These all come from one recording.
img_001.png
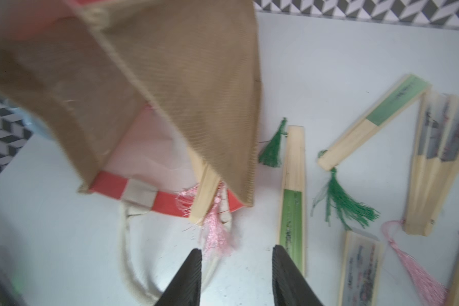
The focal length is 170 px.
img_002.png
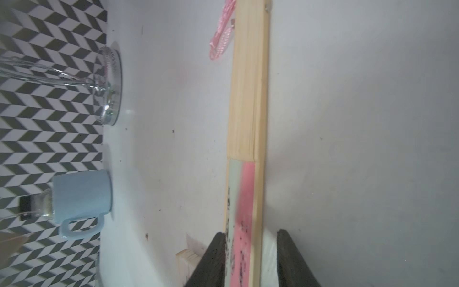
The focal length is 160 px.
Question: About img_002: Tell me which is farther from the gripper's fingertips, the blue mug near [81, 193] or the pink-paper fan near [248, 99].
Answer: The blue mug

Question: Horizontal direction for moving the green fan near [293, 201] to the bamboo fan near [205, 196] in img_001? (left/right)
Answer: Left

